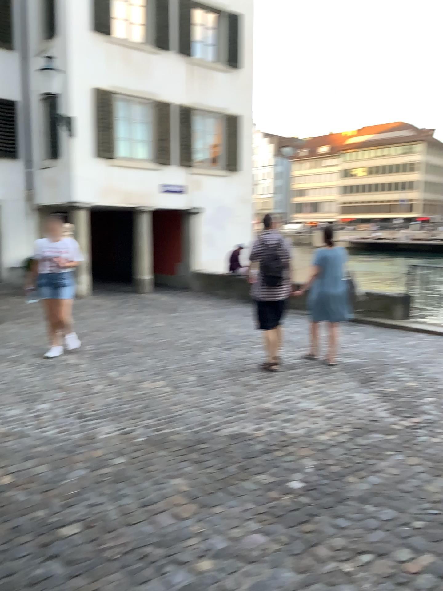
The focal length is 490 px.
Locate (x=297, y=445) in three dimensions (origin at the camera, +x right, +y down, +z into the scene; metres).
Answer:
(0.53, 1.08, 3.41)

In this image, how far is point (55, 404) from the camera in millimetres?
4117

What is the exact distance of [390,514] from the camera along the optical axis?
2.58 m

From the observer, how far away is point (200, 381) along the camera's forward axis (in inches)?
194

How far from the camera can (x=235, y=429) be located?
12.1 ft

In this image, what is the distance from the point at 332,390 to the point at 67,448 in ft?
8.30

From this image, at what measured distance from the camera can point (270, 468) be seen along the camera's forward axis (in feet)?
10.0

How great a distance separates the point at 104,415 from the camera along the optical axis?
3.89 meters

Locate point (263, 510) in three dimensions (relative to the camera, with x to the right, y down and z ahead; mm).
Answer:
(223, 1161, 2586)

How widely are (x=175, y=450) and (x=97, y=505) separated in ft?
2.52

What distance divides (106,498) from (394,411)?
2568mm

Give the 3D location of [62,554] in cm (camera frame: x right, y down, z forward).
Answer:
(-71, 119, 221)

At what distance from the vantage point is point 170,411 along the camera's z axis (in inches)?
159

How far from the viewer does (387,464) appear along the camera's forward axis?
3160 mm

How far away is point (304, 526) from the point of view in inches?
96.5

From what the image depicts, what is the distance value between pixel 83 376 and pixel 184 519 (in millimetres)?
2706
